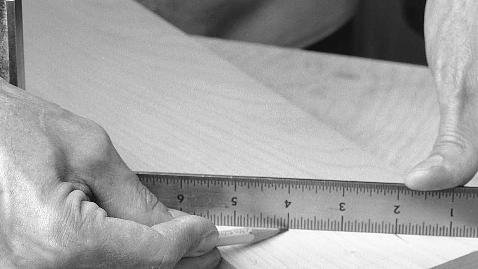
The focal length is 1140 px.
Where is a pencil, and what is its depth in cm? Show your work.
Pixel: (246, 235)
Endpoints: (218, 238), (286, 230)
Size in pixels = sqrt((286 - 218)**2 + (238 - 230)**2) = 68 px
Real size ~ 3.1 cm
Distance = focal length * real size / size in pixels = 1140 * 3.1 / 68 = 52.0 cm
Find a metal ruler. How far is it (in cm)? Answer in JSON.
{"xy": [335, 205], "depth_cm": 53.9}
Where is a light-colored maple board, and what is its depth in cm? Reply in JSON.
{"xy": [234, 138], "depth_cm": 60.2}
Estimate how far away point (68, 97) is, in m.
0.641
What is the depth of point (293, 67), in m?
0.744
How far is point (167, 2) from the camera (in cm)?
78.6
